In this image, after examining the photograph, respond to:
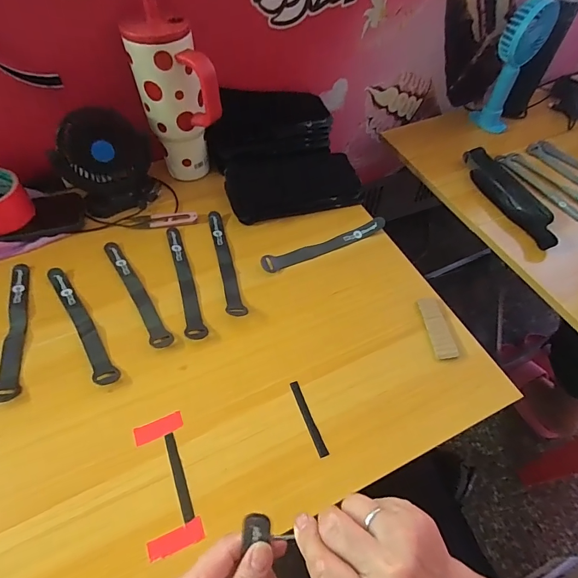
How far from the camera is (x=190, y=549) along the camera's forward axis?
0.330 metres

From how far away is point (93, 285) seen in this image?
1.636ft

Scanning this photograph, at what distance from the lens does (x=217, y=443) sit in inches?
15.14

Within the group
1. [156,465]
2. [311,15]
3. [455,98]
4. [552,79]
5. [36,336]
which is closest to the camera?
[156,465]

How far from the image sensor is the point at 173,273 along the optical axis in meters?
0.512

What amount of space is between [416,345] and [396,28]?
22.03 inches

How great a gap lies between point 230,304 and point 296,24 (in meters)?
0.458

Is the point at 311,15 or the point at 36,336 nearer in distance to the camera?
the point at 36,336

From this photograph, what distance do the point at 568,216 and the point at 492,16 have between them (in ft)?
1.315

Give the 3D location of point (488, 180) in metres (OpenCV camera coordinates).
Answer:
(0.360, -0.196, 0.671)

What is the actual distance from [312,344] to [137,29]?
44.0cm

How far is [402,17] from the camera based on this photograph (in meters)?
0.639

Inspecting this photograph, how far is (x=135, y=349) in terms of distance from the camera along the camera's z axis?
0.443 metres

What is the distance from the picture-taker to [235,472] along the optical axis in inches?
14.50

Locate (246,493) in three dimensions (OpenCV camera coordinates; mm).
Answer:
(-40, 196, 357)

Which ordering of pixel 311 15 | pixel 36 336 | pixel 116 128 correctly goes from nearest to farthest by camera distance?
1. pixel 36 336
2. pixel 116 128
3. pixel 311 15

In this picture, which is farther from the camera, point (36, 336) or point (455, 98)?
point (455, 98)

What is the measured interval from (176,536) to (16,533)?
0.141 meters

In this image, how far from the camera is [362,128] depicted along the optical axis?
79.9 cm

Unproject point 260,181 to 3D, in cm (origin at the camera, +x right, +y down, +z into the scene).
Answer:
(-4.5, -16.9, 59.5)

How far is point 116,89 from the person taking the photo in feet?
1.813

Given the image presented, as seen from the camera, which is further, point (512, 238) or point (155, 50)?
point (512, 238)

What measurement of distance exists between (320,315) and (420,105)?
595 millimetres
